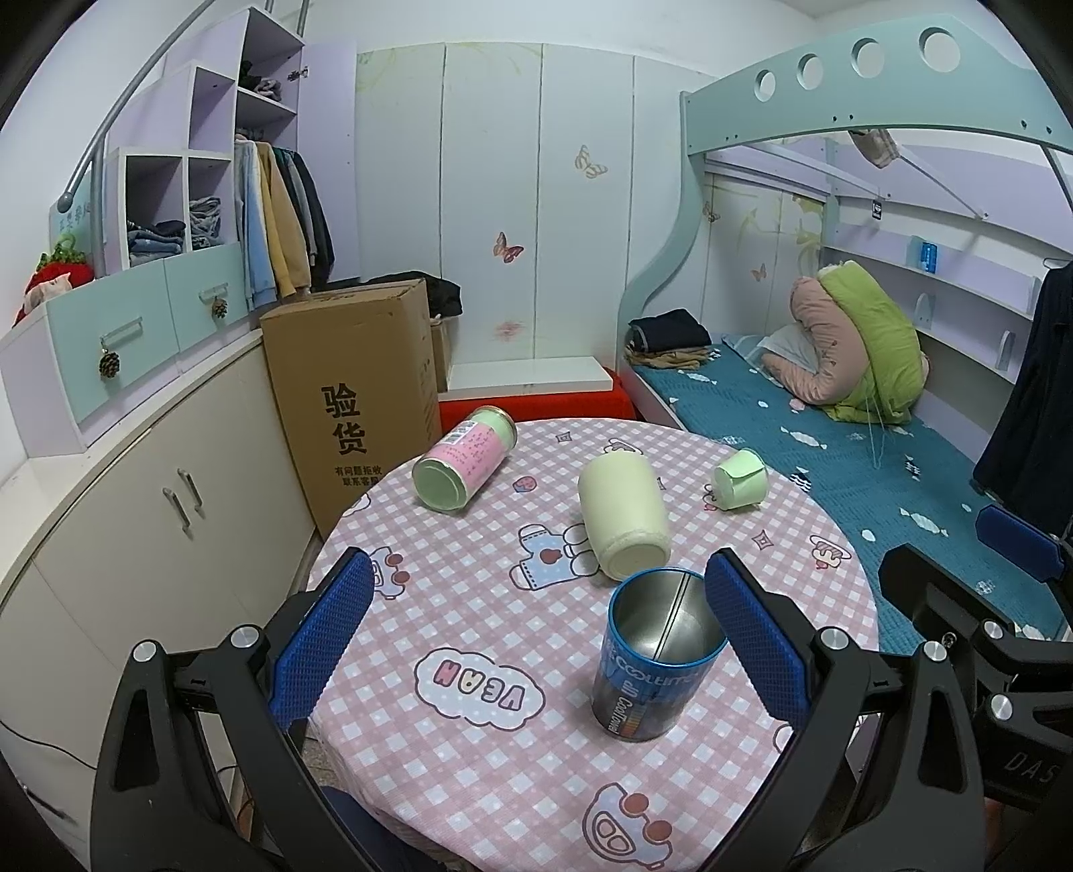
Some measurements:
Q1. In the image, to move the blue metal cup at (654, 648) to the small green cup at (742, 478), is the direction down or up?
A1. up

Q2. Which way across the photo must the pink-labelled green cup at (463, 460) be dragged so that it reaches the blue metal cup at (654, 648)? Answer right or left.
A2. right

Q3. Using the wrist camera's axes, express the position of the small green cup at (742, 478) relative to the pink-labelled green cup at (463, 460) as left/right, up/down and forward/back distances. Answer in centimetres. Positive means right and up and forward.
A3. [29.2, -2.0, -2.3]

